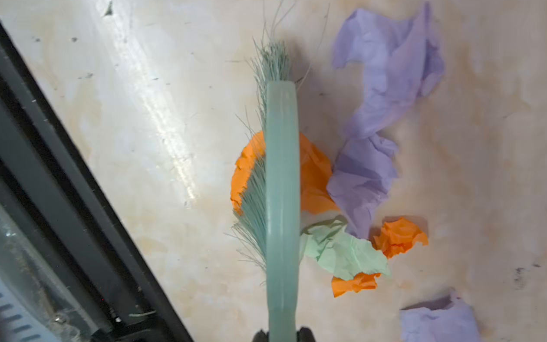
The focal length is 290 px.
Q: Which object, point (x=325, y=310) or point (x=197, y=44), has more distance to the camera?
A: point (x=325, y=310)
Q: Given 100 mm, is the table at (x=167, y=111) nearer the camera than that?
A: no
Q: Depth to point (x=410, y=42), please. Report lengths in mm. Digits only.
A: 175
Q: How much distance separates the camera from point (x=406, y=150)? Report lengths in mm. Digits only.
A: 201
Q: In this picture, how far from the camera is point (x=76, y=90)? Report lengths in mm. Digits only.
A: 176
Q: Using depth, how far is the table at (x=167, y=111) from point (x=325, y=310)? Report lengths in mm. Digits only.
A: 197
Q: For this image, determine the depth of point (x=395, y=30). Report lengths in mm. Digits only.
A: 173
Q: What's the distance from my viewpoint to point (x=222, y=16)? Report lengths in mm. Digits only.
A: 165
